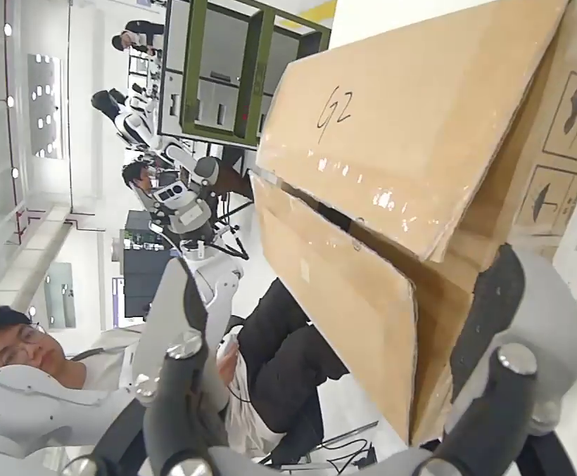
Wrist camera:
### what is distance of the surface at (196, 238) to the camera
Use a full sentence.
The camera is separated from the surface at (196, 238) by 0.649 m.

### Estimate the camera's range to the surface at (271, 54). Use a full sentence.
The distance between the lens and the surface at (271, 54) is 1.915 m.

### What distance is there between the surface at (188, 79) and the surface at (106, 415)? Use a full sentence.
A straight line from the surface at (188, 79) to the surface at (106, 415) would be 1.507 m long.

### Okay, the surface at (272, 297) versus the surface at (313, 368): which one's closer to the camera? Use a full sentence.
Looking at the surface at (272, 297) and the surface at (313, 368), what sits nearer the lens is the surface at (313, 368).

### Distance from the surface at (271, 54) to the surface at (272, 297)? Use a full sentence.
The real-world distance between the surface at (272, 297) and the surface at (271, 54) is approximately 1.475 m.

